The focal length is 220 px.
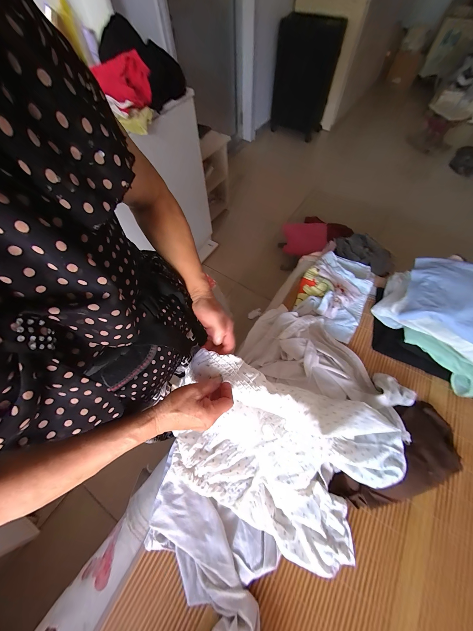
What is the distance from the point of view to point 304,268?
0.796 meters

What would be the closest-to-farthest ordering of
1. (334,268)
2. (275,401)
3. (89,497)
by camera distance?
(275,401) → (334,268) → (89,497)

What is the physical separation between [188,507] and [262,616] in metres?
0.223

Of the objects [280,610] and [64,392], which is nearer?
[64,392]

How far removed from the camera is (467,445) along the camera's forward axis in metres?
0.511

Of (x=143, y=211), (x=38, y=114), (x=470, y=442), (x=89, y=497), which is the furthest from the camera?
(x=89, y=497)

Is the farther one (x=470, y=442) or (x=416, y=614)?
(x=470, y=442)

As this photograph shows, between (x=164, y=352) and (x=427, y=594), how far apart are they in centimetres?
68.5

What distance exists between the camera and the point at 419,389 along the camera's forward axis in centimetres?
59.5

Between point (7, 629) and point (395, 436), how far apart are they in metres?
1.309

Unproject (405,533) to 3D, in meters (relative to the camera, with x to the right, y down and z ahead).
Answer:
(0.351, 0.454, 0.453)

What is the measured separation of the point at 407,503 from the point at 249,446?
36.7cm

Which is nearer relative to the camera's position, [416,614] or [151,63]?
[416,614]

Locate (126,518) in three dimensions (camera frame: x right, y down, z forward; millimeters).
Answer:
(-242, 448, 479)

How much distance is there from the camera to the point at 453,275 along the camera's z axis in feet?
1.792

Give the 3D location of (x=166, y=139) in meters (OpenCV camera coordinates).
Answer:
(-0.271, -0.675, 0.837)

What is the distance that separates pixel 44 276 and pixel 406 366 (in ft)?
2.588

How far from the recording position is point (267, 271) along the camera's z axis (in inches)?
59.08

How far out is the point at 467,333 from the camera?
1.574ft

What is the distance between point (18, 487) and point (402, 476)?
2.049 ft

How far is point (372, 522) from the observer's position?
1.503 feet

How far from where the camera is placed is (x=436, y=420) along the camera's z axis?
52.9cm

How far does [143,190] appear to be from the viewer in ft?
0.988
